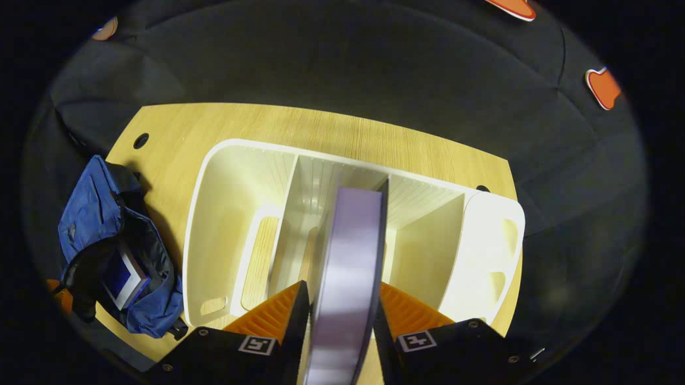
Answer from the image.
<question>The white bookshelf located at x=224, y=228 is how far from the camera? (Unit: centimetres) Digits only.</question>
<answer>23.4</answer>
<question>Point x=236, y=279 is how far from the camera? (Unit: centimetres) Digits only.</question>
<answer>27.4</answer>
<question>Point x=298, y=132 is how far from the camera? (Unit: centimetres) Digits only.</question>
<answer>39.1</answer>
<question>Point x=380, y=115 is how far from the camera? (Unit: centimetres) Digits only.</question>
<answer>39.6</answer>
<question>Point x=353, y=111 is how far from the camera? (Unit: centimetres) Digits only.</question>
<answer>39.5</answer>
